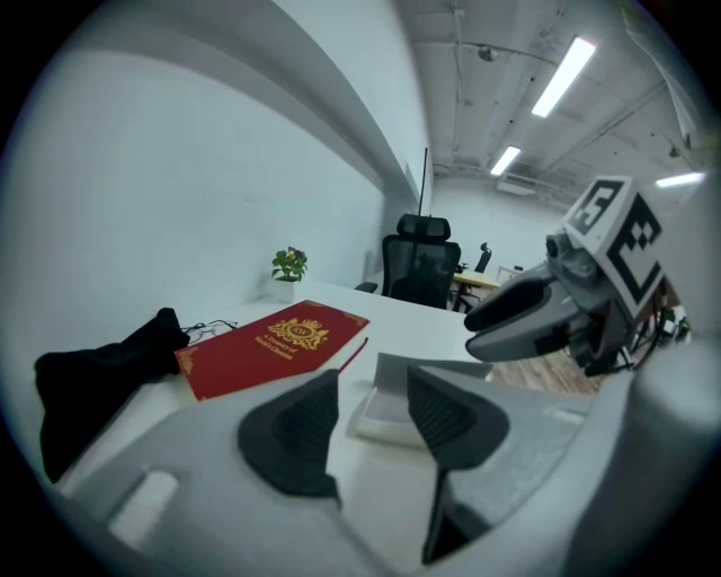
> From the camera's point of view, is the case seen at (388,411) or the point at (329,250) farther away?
point at (329,250)
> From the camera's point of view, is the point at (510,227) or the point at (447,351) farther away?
point at (510,227)
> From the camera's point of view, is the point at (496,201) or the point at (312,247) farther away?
point at (496,201)
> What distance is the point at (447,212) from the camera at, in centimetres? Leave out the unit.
386
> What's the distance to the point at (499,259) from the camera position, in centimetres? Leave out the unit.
361
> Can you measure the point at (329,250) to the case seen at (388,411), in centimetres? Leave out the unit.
68
